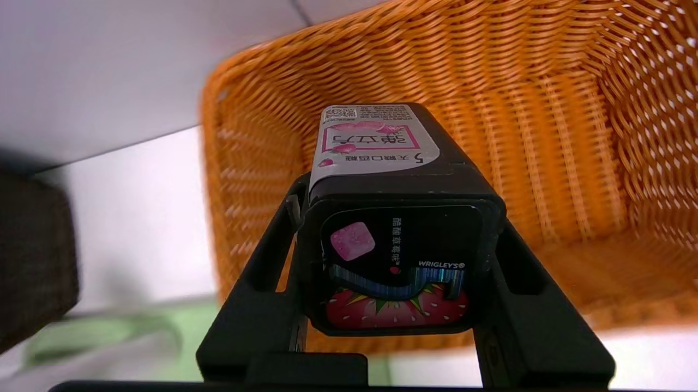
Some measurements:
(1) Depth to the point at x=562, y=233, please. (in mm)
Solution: 246 mm
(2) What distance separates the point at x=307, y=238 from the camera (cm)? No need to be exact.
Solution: 9 cm
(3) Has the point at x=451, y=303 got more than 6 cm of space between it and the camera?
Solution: Yep
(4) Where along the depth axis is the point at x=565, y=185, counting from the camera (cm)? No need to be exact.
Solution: 25 cm
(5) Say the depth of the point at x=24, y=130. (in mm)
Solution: 321 mm
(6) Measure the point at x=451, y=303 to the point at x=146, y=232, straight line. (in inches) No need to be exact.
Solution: 14 in
